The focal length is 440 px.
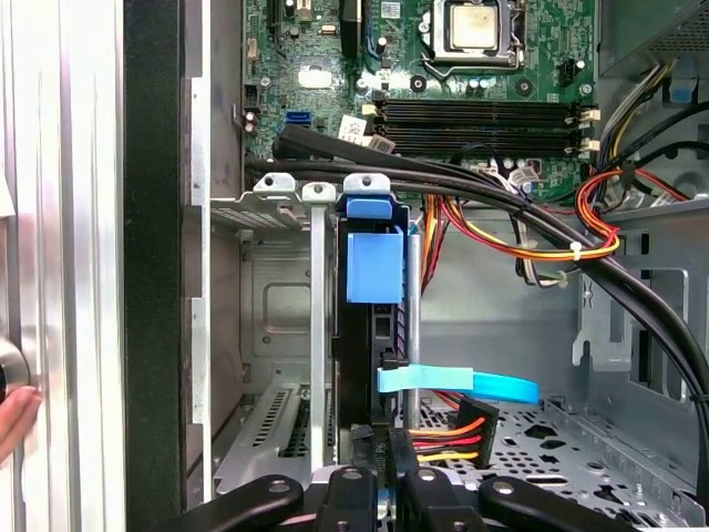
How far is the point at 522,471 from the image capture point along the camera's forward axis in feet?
0.734

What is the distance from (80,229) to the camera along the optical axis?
316 millimetres

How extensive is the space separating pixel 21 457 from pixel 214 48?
12.67 inches

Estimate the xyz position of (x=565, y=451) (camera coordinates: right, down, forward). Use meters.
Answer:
(0.121, 0.103, 0.249)

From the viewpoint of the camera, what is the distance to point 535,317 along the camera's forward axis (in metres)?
0.327

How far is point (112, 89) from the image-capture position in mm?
314

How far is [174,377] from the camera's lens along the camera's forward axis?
0.480 feet

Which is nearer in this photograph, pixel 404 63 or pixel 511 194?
pixel 511 194

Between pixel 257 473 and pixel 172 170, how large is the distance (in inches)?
4.89

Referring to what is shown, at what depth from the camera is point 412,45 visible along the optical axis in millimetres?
303

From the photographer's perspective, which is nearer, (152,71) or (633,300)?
(152,71)

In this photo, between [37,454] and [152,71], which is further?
[37,454]

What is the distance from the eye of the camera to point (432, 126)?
11.81 inches

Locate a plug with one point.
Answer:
[475,420]

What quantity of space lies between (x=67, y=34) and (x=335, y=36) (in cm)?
19.4

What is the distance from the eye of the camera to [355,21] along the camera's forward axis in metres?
0.237

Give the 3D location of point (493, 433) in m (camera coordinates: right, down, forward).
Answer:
(0.055, 0.065, 0.174)

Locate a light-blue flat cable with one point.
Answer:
(476,384)

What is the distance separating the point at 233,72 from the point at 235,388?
0.203 metres
